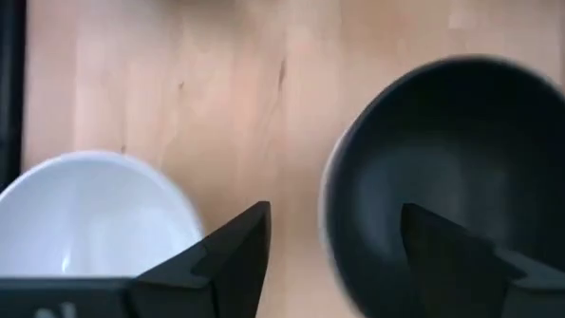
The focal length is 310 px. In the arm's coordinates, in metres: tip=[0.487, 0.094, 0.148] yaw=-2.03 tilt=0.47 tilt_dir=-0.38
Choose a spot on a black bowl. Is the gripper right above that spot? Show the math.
Black bowl: pixel (503, 148)
Where the gripper would land: (322, 209)
Error right in the image ≈ 0.120 m
Error up in the image ≈ 0.042 m
Image right, in the arm's axes = (cos(yaw), sin(yaw)) = (cos(-2.03), sin(-2.03)) = (-0.443, -0.896)
Image up, in the arm's axes = (-sin(yaw), cos(yaw)) = (0.896, -0.443)
Move = error right * image right + error up * image up = 0.120 * (-0.443, -0.896) + 0.042 * (0.896, -0.443) = (-0.016, -0.126) m
Target = tip + move = (0.487, 0.094) + (-0.016, -0.126) = (0.471, -0.032) m
Distance to move = sqrt((-0.016)^2 + (-0.126)^2) = 0.127 m
Lined up (within 0.02 m)? 0.127 >= 0.02, so no
